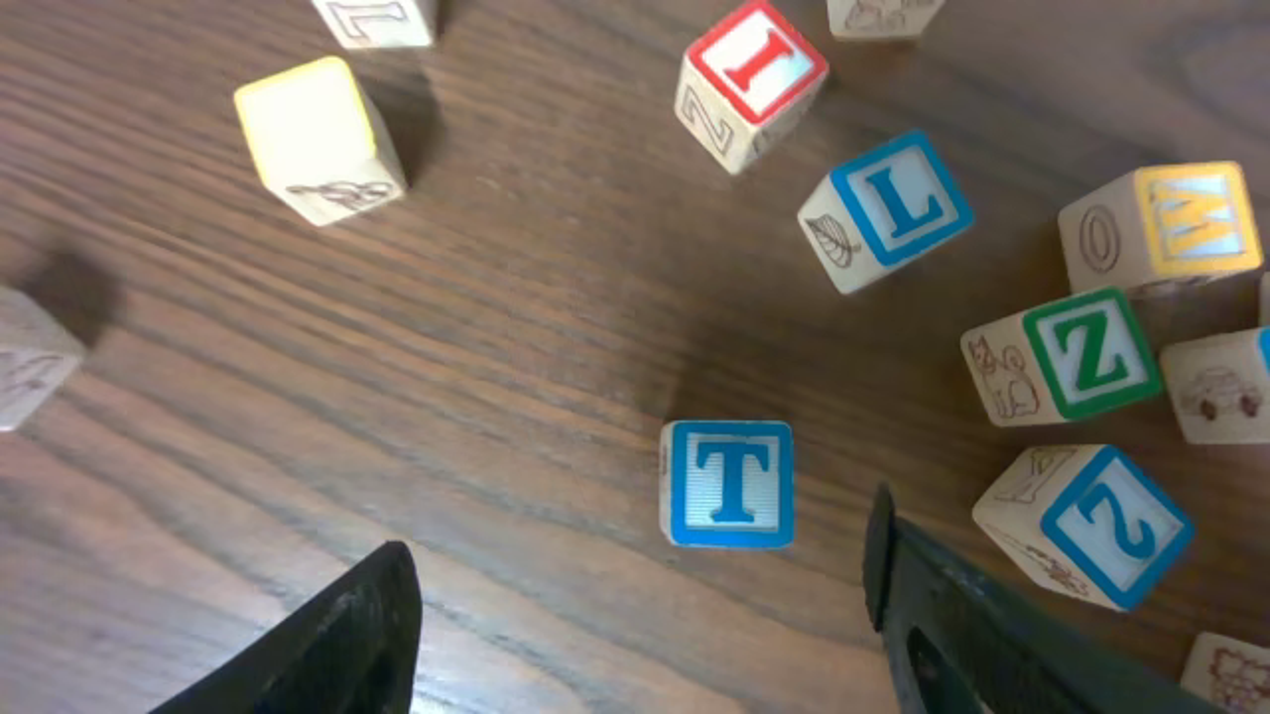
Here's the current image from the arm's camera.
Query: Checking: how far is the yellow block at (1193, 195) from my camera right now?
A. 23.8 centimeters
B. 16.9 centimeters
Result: B
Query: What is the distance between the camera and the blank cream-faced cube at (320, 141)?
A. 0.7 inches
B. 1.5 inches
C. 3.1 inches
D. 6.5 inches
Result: D
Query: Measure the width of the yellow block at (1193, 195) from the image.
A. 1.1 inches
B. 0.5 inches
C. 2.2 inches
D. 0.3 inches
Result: A
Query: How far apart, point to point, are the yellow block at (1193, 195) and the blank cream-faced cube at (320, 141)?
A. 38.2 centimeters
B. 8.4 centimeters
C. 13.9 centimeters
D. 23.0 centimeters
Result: D
